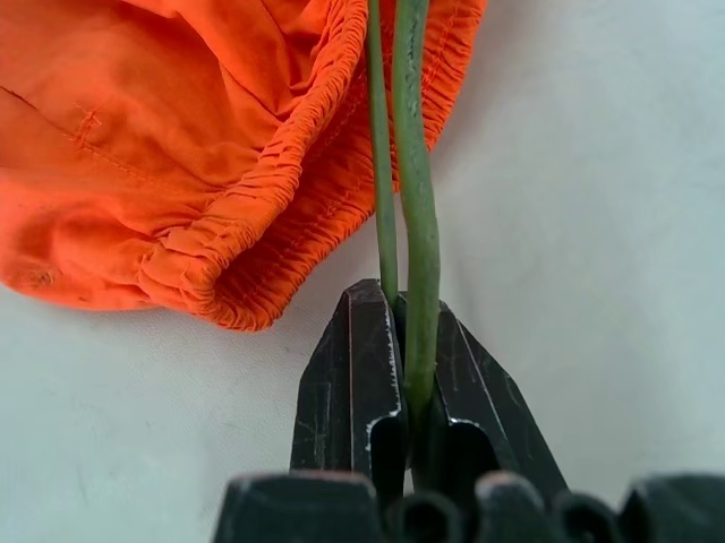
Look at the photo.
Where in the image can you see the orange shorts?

x=194, y=136

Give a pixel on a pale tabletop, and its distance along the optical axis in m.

x=599, y=225, 0.118 meters

